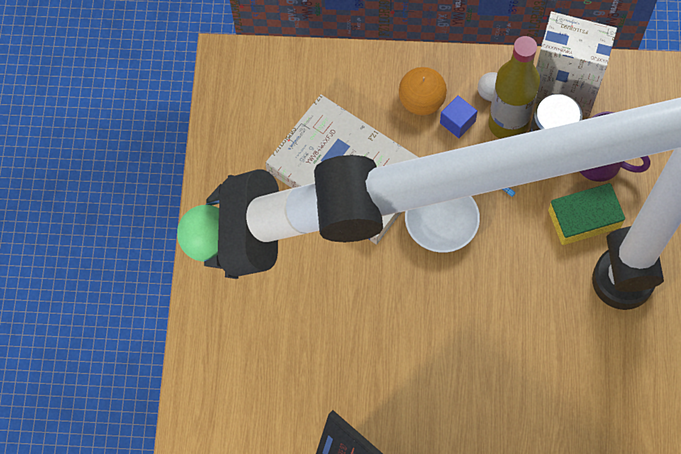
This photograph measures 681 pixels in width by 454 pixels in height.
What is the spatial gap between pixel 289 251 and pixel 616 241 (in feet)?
1.508

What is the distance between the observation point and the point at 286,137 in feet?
6.301

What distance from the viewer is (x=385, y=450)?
178.4 centimetres

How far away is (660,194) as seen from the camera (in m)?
1.539

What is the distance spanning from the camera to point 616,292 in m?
1.821

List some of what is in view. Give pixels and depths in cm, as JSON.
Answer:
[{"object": "ball", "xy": [199, 232], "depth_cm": 151.5}, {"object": "bowl", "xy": [444, 224], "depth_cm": 189.5}]

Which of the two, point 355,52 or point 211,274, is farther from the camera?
point 355,52

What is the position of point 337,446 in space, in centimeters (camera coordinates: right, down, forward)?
(-0.4, 27.3, 164.7)

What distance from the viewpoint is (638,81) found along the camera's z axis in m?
1.975

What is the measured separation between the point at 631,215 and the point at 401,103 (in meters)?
0.369

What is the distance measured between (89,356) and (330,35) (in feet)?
2.593

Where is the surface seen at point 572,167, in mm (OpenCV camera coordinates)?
(237, -61, 1353)

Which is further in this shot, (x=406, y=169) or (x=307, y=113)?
(x=307, y=113)

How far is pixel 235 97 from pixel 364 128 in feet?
0.679

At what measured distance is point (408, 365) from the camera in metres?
1.826

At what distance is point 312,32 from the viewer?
2540mm

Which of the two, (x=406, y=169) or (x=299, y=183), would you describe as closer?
(x=406, y=169)

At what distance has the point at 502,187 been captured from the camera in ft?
4.472
